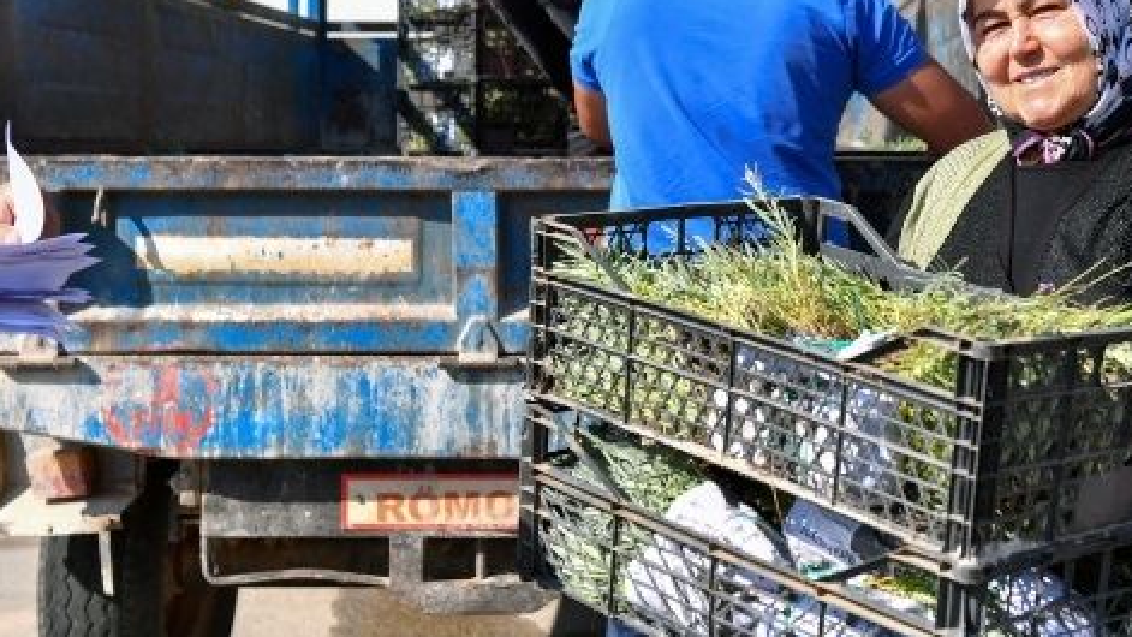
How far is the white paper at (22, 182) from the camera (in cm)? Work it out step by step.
Endpoints: (10, 121), (28, 243)
Physical span ≈ 14.6 cm
Apparent span = √((28 − 10)² + (243 − 121)²) = 123 px
Focal length ≈ 1700 px
Distance from the camera = focal length × physical span / apparent span = 1700 × 14.6 / 123 = 201.8 cm
